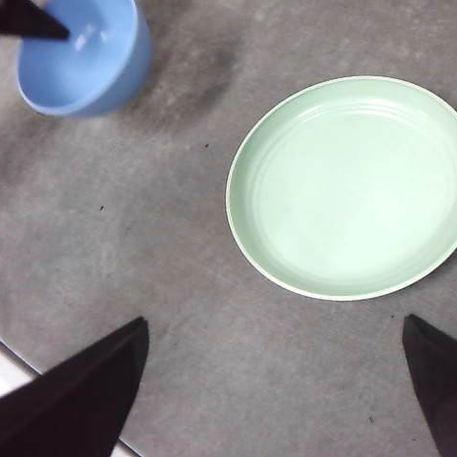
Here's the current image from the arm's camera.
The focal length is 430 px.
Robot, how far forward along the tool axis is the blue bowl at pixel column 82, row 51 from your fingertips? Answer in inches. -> Roughly 15.2 inches.
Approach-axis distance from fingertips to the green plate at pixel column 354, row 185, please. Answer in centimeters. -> Roughly 24.4 centimeters.
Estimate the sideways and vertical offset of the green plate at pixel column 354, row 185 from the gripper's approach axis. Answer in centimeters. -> 6.5 centimeters to the right / 2.6 centimeters down.
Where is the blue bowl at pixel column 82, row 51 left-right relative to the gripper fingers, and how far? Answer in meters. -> 0.203 meters to the left.
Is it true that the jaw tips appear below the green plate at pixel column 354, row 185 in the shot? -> Yes.
